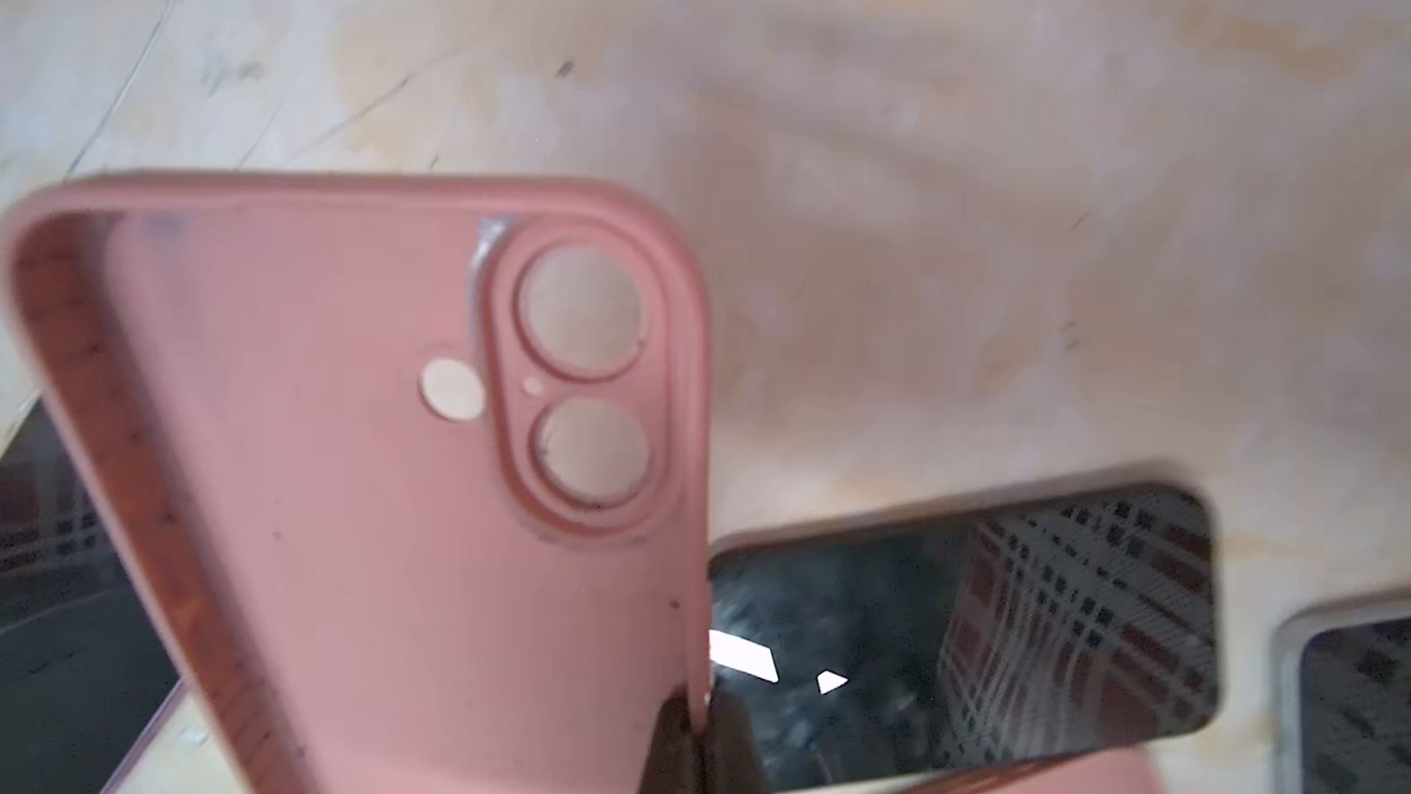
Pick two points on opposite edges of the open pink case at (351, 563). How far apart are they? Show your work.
True size ≈ 8.1 cm
Edge pixels: (125, 564), (705, 562)
Apparent size = √((705 − 125)² + (564 − 562)²) = 580 px
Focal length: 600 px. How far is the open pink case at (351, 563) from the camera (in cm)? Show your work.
Distance from the camera = focal length × true size ÷ apparent size = 600 × 8.1 ÷ 580 = 8.4 cm
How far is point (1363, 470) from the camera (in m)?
0.178
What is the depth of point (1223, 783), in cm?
19.2
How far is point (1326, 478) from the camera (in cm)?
17.9
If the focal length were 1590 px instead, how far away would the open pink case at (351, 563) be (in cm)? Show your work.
Distance from the camera = focal length × true size ÷ apparent size = 1590 × 8.1 ÷ 580 = 22.2 cm
